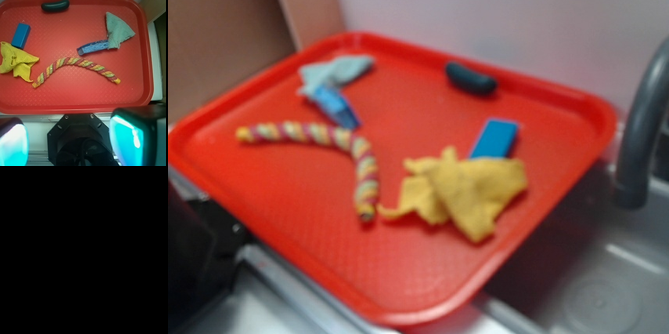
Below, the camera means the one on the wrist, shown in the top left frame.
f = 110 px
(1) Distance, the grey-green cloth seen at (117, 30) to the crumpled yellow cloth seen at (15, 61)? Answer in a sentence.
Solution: The real-world distance between the grey-green cloth seen at (117, 30) and the crumpled yellow cloth seen at (15, 61) is approximately 10.0 in.
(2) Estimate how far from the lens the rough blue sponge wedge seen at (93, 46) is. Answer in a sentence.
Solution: Measured from the camera, the rough blue sponge wedge seen at (93, 46) is 10.5 in away.
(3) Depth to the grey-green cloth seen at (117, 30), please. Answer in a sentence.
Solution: The z-distance from the camera to the grey-green cloth seen at (117, 30) is 11.2 in.
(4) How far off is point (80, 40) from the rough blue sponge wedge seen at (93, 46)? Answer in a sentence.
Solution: Measured in 3D, the distance from the rough blue sponge wedge seen at (93, 46) to point (80, 40) is 1.8 in.
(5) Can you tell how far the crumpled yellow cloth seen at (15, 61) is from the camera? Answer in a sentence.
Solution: The crumpled yellow cloth seen at (15, 61) lies at roughly 9.4 in from the camera.
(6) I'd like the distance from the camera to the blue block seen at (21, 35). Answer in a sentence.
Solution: The range from the camera to the blue block seen at (21, 35) is 10.2 in.
